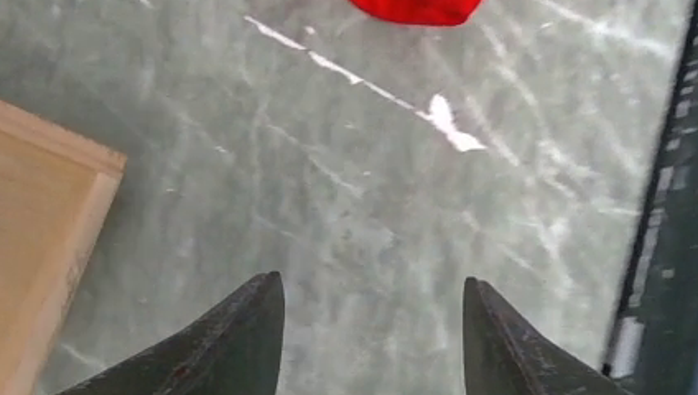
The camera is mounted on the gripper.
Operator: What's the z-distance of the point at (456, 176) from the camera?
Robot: Depth: 30.3cm.
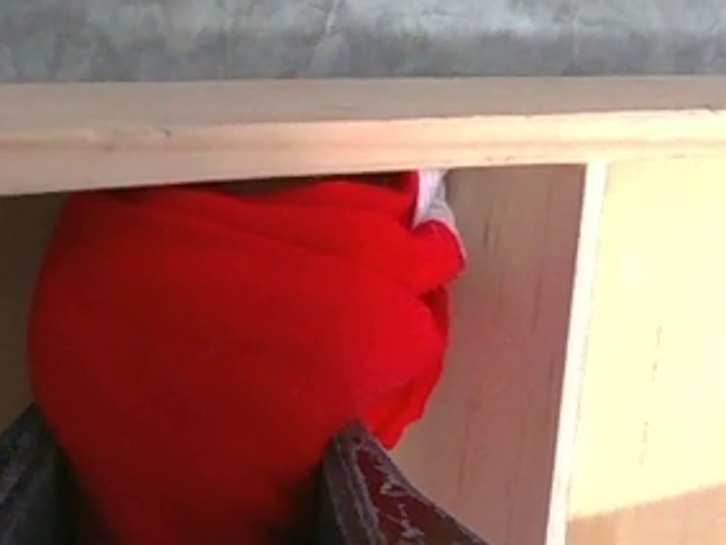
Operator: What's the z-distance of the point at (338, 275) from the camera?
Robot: Depth: 12.4cm.
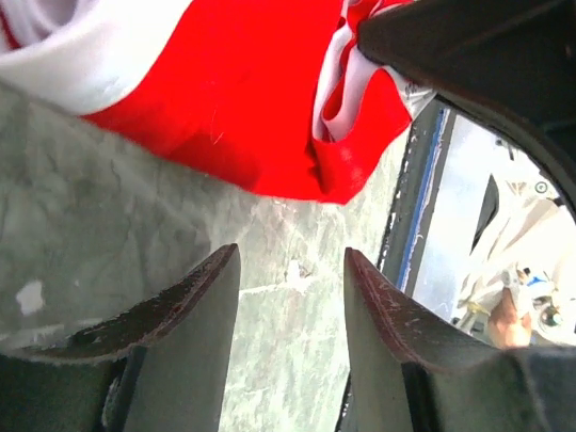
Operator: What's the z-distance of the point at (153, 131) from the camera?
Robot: Depth: 11.0cm.
